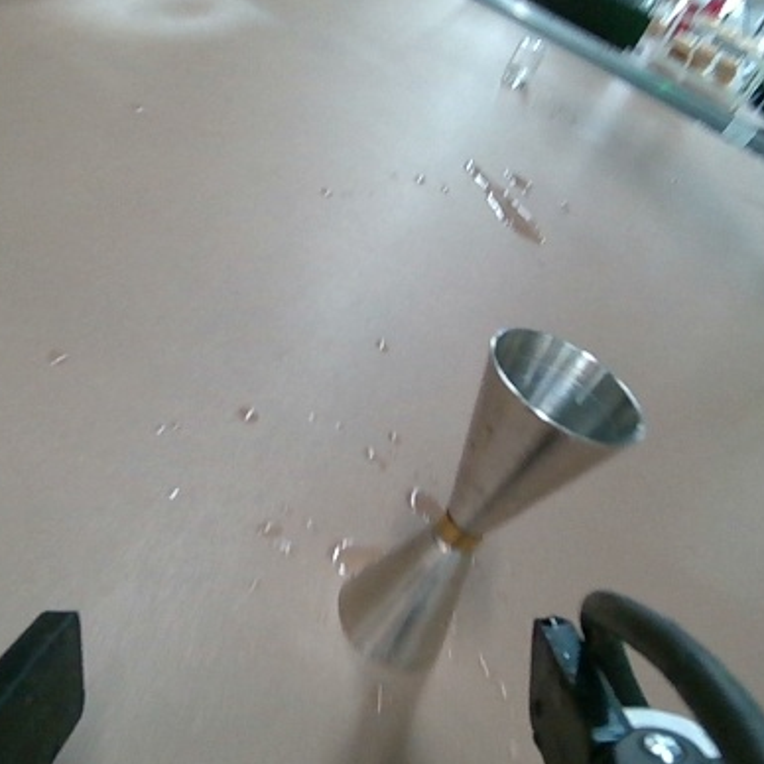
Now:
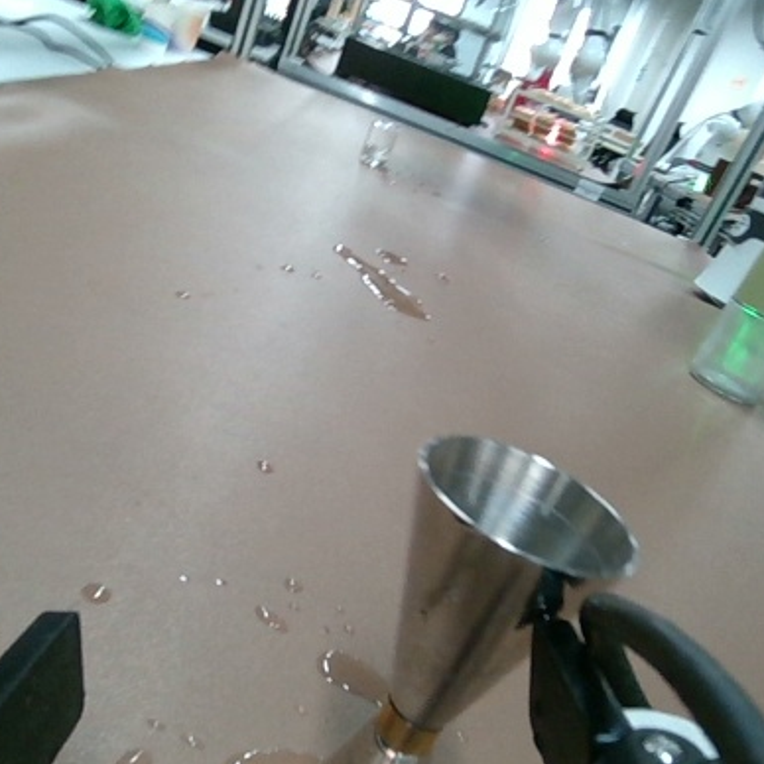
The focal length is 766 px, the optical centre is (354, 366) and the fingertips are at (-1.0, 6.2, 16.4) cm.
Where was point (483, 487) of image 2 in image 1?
[538, 370]
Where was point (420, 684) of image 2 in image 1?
[469, 501]
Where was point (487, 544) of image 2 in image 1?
[529, 413]
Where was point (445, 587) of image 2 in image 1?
[496, 442]
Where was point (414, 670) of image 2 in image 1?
[466, 492]
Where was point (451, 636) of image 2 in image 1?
[496, 476]
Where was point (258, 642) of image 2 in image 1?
[364, 473]
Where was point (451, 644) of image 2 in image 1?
[495, 482]
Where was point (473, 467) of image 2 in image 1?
[533, 353]
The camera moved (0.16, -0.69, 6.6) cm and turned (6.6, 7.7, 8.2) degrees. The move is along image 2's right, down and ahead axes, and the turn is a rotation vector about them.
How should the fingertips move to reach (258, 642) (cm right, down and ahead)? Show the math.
In image 1: (364, 473)
Lens distortion: small
Corrected for the turn = (364, 473) rotated by (-6.6, -7.7, -8.2) degrees = (282, 570)
Shift in y = 570 - 642 = -72 px
Pixels from centre = 570 - 366 = 204 px
Depth = (focal length * move down - pixels from centre * move ahead) / shift = (766 * (-0.69) - 204 * 6.6) / (-72) = (-528.54 - 1346.4) / (-72) = -1874.94 / (-72) = 26.0 cm
Right of the camera = (x - centre x) * depth / focal length = (258 - 354) * 26.0 / 766 = -3.3 cm
Down from the camera = (y - centre y) * depth / focal length = (642 - 366) * 26.0 / 766 = 9.4 cm
Offset = (right, down, depth) - fingertips = (-3.3, 9.4, 26.0) - (-1.0, 6.2, 16.4) = (-2.3, 3.2, 9.6) cm
Between the fingers? no
